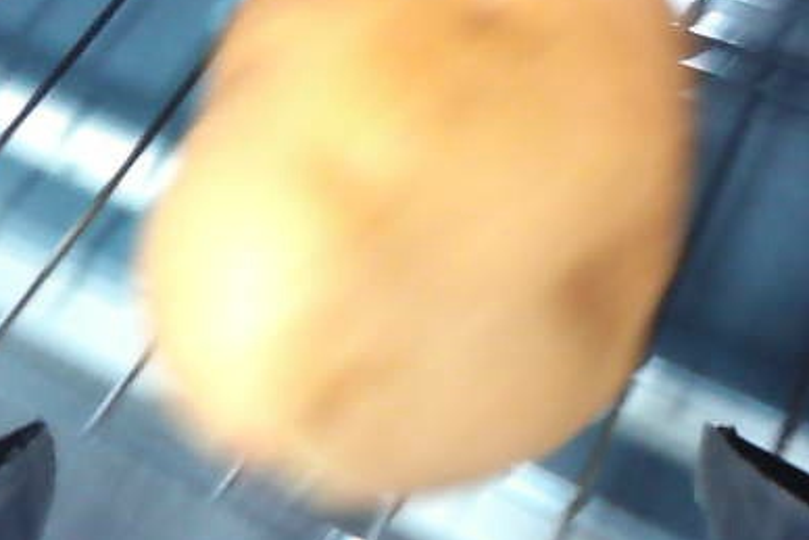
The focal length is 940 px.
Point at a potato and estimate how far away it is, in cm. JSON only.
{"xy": [415, 228], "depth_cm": 11.2}
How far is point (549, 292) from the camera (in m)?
0.117
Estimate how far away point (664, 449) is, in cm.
18.4
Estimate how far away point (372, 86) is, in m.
0.118
